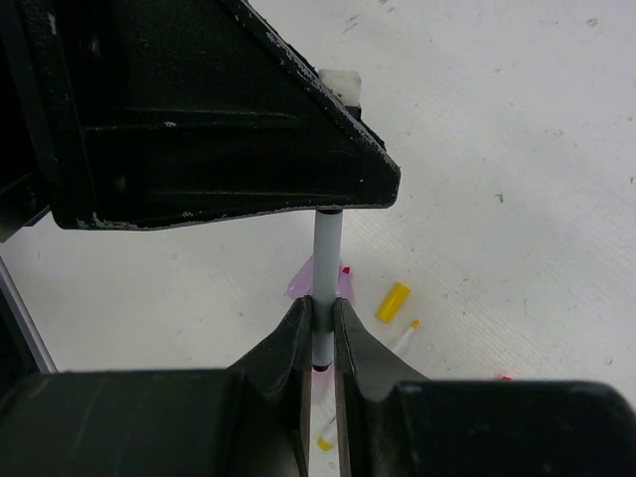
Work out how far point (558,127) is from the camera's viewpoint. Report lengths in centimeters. ~29.8 cm
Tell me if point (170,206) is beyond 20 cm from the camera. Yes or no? no
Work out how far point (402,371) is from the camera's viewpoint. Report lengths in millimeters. ~82 mm
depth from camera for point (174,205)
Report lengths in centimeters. ~9.7 cm
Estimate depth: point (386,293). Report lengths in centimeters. ~29.4 cm
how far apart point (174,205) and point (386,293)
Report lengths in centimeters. ~21.9 cm
